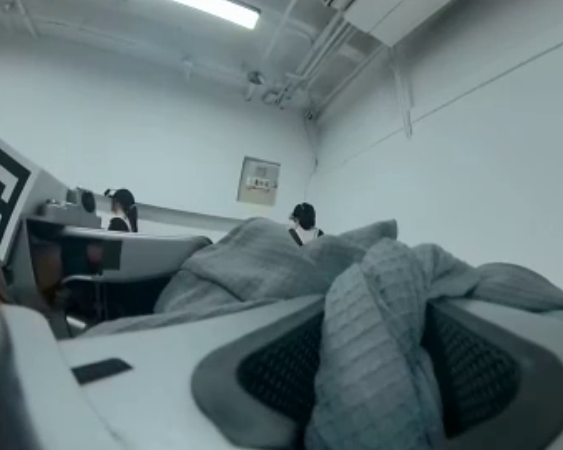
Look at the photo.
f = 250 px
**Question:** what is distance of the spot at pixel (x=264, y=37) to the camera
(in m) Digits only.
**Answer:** 2.40

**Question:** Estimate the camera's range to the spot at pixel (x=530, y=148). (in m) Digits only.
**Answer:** 0.77

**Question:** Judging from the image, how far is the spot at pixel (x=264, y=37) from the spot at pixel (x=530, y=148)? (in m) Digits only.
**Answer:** 2.79

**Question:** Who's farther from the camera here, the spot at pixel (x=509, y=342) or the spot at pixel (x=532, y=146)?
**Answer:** spot at pixel (x=532, y=146)

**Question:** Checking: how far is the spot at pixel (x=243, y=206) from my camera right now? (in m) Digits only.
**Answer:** 3.14

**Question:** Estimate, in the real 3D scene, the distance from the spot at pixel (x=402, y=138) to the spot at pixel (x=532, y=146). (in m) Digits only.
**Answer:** 1.07

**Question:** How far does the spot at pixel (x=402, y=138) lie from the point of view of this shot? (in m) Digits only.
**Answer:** 1.74

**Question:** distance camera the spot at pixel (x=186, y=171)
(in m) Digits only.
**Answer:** 2.98

